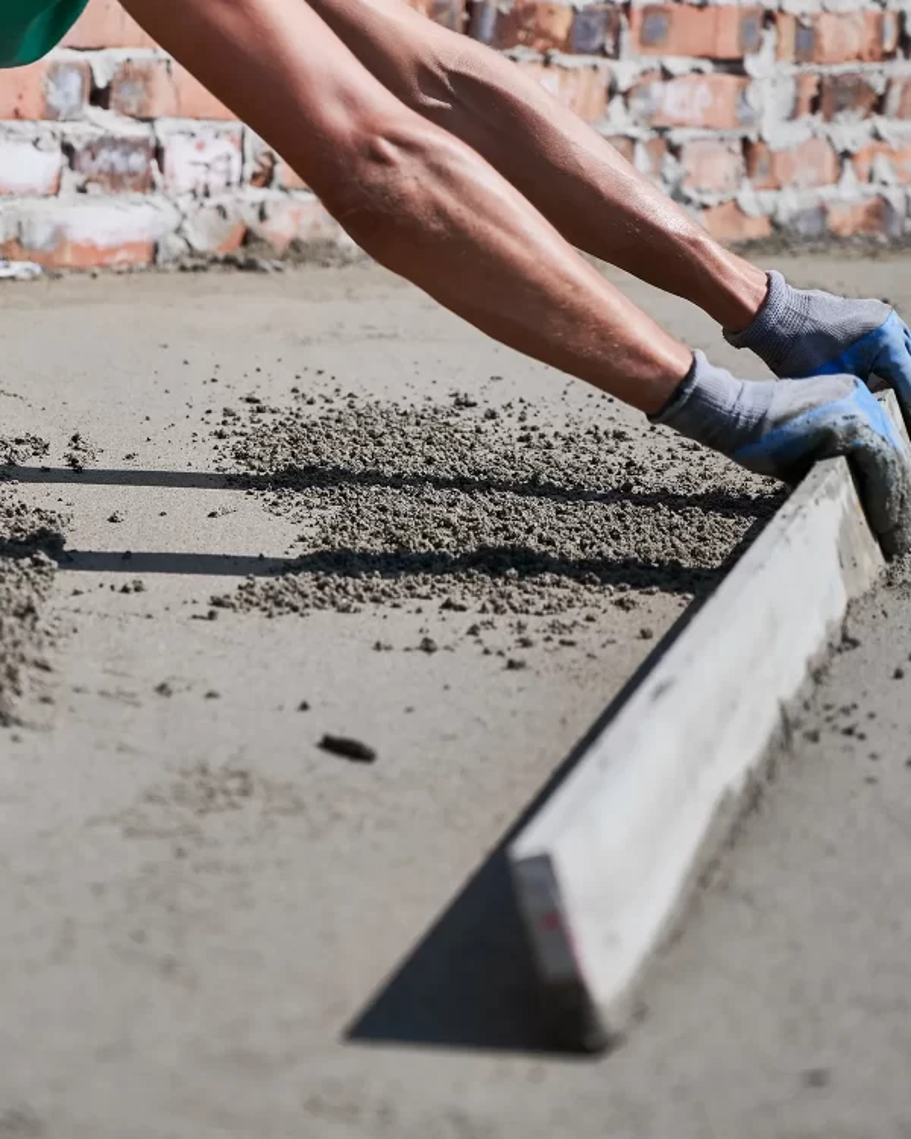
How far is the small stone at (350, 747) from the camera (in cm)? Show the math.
Opposite edges: (319, 740), (376, 757)
Real size ≈ 4.9 cm
Size in the image = √((376 − 319)² + (757 − 740)²) = 59 px
Focal length ≈ 3280 px
Distance = focal length × real size / size in the image = 3280 × 4.9 / 59 = 272.4 cm
